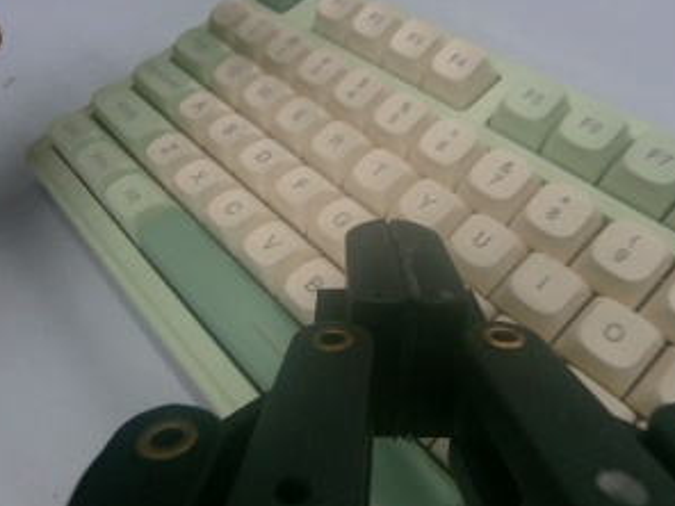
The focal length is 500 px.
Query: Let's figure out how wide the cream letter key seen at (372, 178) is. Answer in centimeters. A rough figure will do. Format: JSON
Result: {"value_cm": 2}
